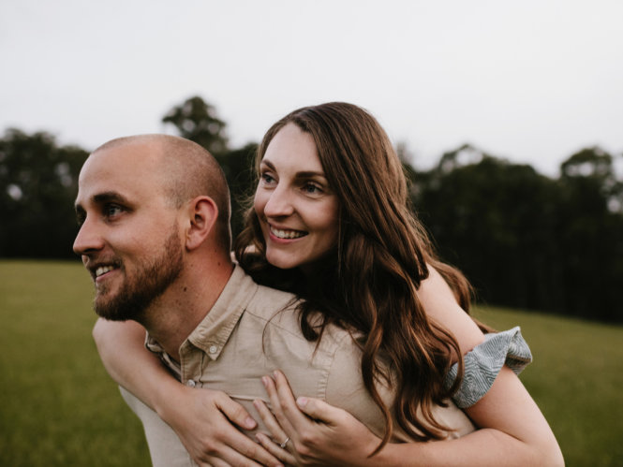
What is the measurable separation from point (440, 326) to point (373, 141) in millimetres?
1080

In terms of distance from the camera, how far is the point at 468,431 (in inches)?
99.5

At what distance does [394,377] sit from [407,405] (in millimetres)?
131

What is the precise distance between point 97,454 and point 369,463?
17.5 ft

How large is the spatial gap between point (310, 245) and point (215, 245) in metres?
0.52

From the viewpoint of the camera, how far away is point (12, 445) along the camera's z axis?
637 centimetres

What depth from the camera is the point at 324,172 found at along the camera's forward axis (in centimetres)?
261

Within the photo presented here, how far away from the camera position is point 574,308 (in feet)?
123

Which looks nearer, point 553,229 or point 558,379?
point 558,379

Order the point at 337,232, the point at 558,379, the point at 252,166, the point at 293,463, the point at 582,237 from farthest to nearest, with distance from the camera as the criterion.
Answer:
the point at 582,237 → the point at 558,379 → the point at 252,166 → the point at 337,232 → the point at 293,463

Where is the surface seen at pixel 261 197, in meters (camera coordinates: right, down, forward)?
(-0.30, -0.22, 2.90)

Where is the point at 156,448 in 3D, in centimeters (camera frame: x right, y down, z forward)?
(-86, 120, 272)

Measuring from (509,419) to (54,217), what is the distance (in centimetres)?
5239

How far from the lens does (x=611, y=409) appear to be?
986 centimetres

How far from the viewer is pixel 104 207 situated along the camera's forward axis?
2392 mm

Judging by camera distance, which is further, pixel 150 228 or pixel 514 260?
pixel 514 260

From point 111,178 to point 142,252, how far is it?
1.27ft

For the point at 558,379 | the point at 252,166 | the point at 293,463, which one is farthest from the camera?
the point at 558,379

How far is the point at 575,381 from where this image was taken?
12.0m

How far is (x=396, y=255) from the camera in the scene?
261cm

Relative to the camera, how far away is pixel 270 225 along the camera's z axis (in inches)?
112

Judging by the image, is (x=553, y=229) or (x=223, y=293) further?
(x=553, y=229)

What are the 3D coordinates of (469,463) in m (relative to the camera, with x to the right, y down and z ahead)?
(0.73, 1.06, 2.23)
